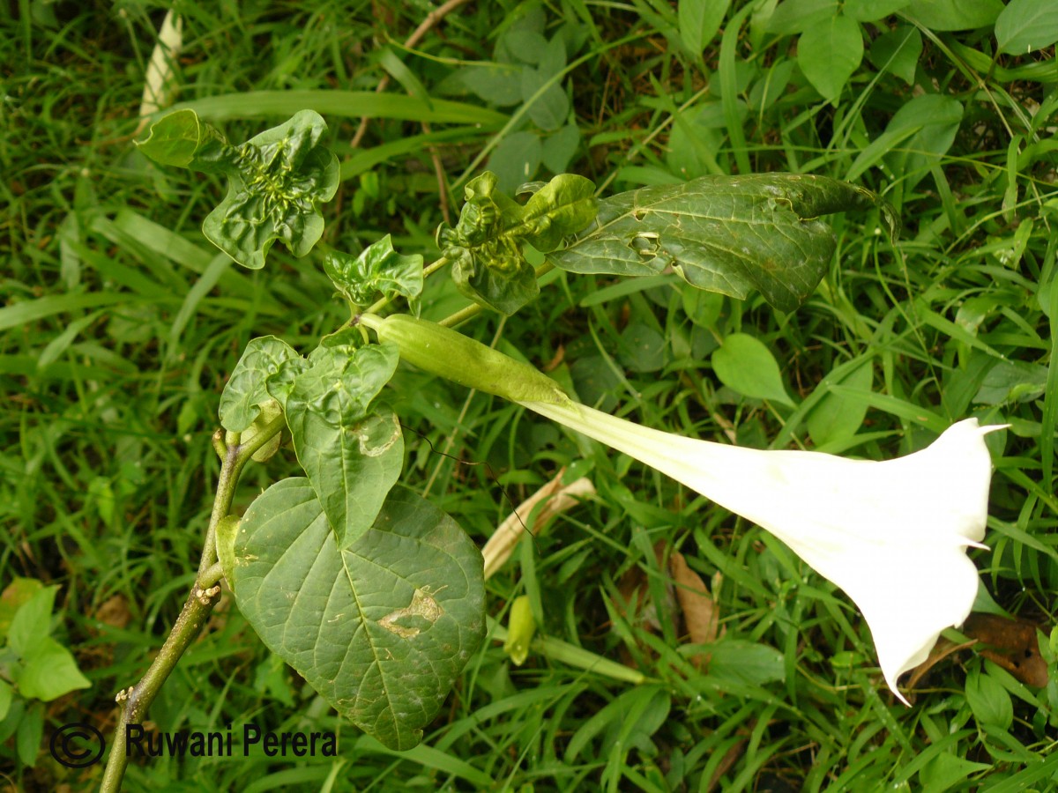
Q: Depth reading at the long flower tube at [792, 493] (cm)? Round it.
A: 31
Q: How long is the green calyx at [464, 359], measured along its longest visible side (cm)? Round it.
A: 5
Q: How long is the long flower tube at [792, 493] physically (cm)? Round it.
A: 15
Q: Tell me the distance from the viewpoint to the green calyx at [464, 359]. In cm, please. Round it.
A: 32
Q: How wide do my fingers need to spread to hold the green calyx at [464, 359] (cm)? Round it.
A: 1
